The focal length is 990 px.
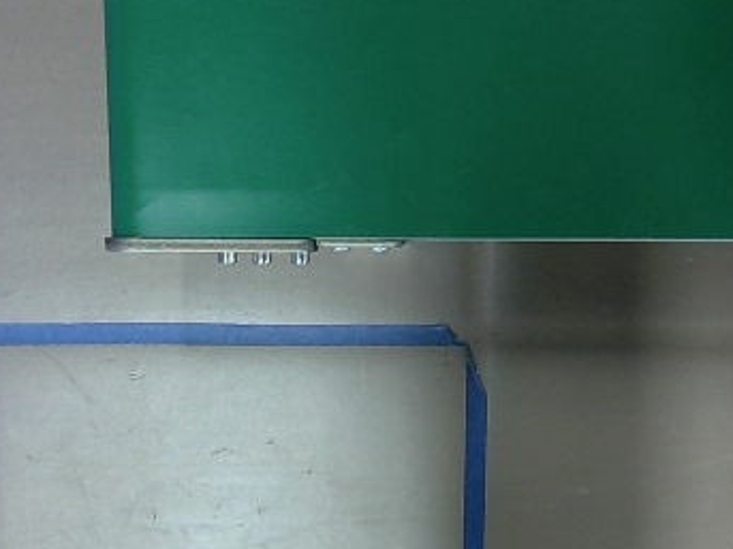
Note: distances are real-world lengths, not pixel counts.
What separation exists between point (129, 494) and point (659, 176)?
27.9 centimetres

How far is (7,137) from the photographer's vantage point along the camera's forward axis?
46.1cm

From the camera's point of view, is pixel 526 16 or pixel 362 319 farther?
pixel 362 319

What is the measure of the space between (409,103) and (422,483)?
18.1cm

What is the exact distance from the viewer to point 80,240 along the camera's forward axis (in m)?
0.462

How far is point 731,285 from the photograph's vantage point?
0.451m

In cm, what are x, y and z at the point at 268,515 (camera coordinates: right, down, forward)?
(-4.6, 11.4, 46.5)

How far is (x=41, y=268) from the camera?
463 mm

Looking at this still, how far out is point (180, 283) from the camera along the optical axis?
0.461m

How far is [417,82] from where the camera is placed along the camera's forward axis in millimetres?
384

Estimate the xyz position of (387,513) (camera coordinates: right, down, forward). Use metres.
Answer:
(0.010, 0.113, 0.463)

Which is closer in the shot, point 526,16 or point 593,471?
point 526,16

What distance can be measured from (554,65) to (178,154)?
148 mm

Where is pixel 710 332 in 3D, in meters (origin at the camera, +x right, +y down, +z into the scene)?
(0.160, 0.027, 0.452)

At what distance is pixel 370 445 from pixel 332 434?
0.061 feet

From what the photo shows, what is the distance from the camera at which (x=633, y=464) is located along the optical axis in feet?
1.499

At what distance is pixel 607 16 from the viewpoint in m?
0.381

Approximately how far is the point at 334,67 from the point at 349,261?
4.04 inches

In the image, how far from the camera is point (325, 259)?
0.458m

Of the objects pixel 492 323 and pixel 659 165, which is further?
pixel 492 323

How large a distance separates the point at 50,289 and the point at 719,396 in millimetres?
314
